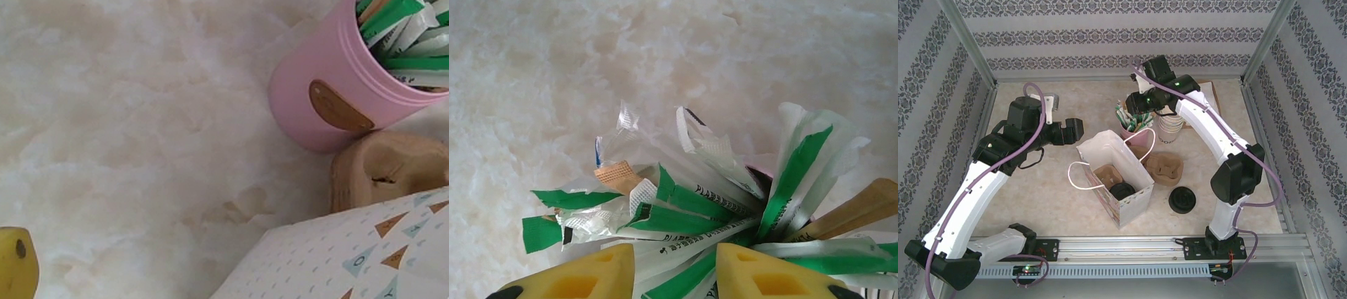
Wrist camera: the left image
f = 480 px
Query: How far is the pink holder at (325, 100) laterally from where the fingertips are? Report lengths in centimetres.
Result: 5.0 centimetres to the right
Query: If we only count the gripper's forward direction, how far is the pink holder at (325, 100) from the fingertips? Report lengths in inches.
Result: ~10.0 inches
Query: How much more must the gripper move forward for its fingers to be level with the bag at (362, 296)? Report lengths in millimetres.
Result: ~47 millimetres
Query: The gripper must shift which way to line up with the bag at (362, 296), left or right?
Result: right
